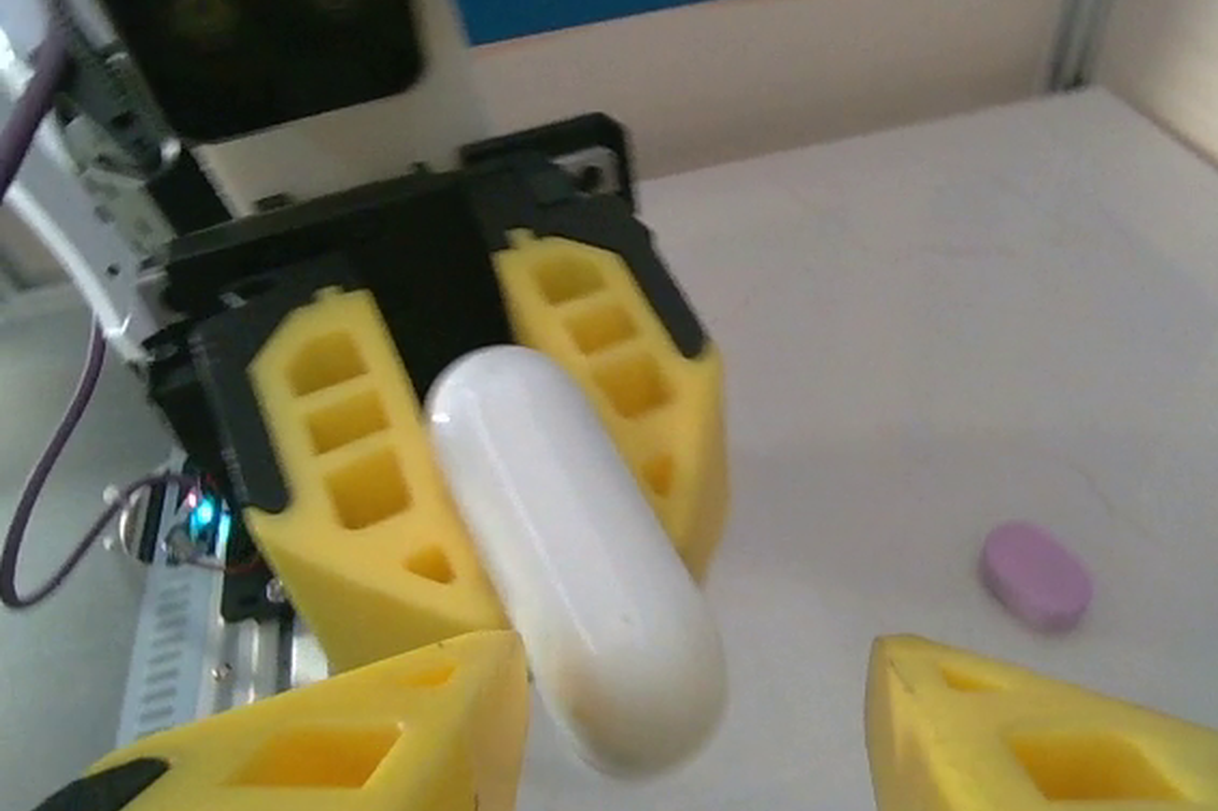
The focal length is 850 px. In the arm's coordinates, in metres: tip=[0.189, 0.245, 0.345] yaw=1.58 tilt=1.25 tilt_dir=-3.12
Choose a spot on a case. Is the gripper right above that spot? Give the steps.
Case: at (577, 543)
Going straight down, the gripper lands at: (696, 672)
Offset right in the picture: about -0.013 m
Offset up in the picture: about 0.012 m
Picture right, in the arm's axes = (cos(yaw), sin(yaw)) = (cos(1.58), sin(1.58)) = (-0.009, 1.000)
Picture up, in the arm's axes = (-sin(yaw), cos(yaw)) = (-1.000, -0.009)
Move = offset right * picture right + offset up * picture up = -0.013 * (-0.009, 1.000) + 0.012 * (-1.000, -0.009) = (-0.012, -0.013) m
New position = tip + move = (0.189, 0.245) + (-0.012, -0.013) = (0.177, 0.232) m
Length of the move = sqrt((-0.012)^2 + (-0.013)^2) = 0.018 m
Lined up (within 0.02 m)? 0.018 < 0.02, so yes
